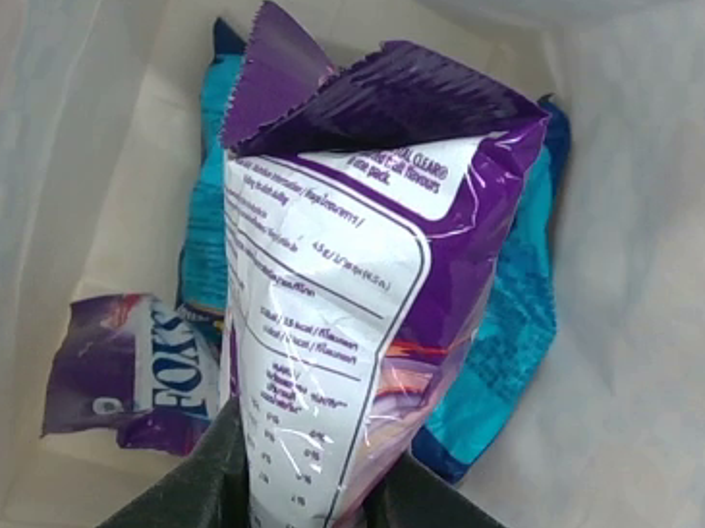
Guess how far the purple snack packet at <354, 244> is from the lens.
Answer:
84 millimetres.
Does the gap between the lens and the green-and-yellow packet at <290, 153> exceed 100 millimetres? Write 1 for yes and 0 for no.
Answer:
I can't spot any green-and-yellow packet.
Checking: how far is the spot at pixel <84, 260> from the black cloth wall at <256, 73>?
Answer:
No black cloth wall in view, so I can't say.
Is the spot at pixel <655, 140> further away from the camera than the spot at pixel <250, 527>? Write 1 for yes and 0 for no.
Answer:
1
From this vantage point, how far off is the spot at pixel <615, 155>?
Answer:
The camera is 272 millimetres from the spot at pixel <615, 155>.
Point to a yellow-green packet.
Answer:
I can't spot any yellow-green packet.
